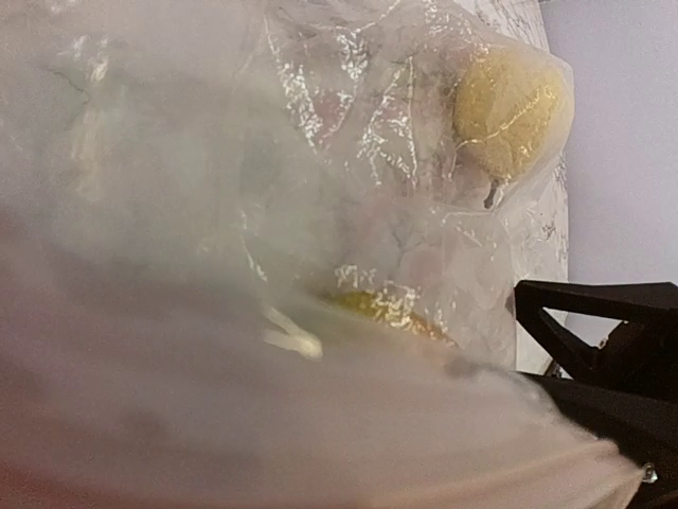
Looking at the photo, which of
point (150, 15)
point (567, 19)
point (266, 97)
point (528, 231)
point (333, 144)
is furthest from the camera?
point (567, 19)

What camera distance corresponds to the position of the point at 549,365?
484mm

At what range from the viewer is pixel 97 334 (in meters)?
0.071

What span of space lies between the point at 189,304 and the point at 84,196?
0.040m

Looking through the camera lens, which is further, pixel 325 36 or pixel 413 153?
pixel 413 153

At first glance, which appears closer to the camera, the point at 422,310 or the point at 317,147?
the point at 317,147

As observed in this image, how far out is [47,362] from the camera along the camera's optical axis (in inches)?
2.40

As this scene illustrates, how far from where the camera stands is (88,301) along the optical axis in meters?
0.070

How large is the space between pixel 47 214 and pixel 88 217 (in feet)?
0.035

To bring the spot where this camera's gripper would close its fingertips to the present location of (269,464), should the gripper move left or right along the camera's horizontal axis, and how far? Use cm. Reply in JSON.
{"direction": "left", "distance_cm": 2.0}

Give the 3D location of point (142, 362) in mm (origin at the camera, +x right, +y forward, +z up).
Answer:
(-51, 77, -25)

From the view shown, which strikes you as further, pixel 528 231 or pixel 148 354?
pixel 528 231

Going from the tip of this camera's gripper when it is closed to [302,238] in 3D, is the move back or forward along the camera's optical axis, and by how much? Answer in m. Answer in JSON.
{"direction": "forward", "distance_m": 0.027}

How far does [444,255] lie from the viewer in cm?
19.4

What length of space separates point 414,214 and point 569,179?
595 millimetres

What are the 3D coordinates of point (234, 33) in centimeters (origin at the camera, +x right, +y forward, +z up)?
(-3.5, 9.4, 7.2)

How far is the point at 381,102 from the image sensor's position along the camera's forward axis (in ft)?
0.489

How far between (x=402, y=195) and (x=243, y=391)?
11.1 cm

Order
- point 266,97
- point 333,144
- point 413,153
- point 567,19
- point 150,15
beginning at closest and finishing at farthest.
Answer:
point 150,15 < point 266,97 < point 333,144 < point 413,153 < point 567,19

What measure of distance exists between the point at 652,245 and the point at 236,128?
0.711 m

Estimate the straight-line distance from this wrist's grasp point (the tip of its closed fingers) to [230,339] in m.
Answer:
0.046

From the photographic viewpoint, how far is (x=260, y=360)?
97mm

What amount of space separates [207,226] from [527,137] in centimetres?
16.0

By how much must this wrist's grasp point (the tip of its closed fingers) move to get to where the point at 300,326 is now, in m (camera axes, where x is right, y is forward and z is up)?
(-0.016, 0.021, 0.032)

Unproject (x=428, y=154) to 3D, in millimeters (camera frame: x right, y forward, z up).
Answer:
(44, 179, 57)

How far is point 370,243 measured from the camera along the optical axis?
0.146 m

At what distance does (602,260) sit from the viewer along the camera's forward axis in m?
0.558
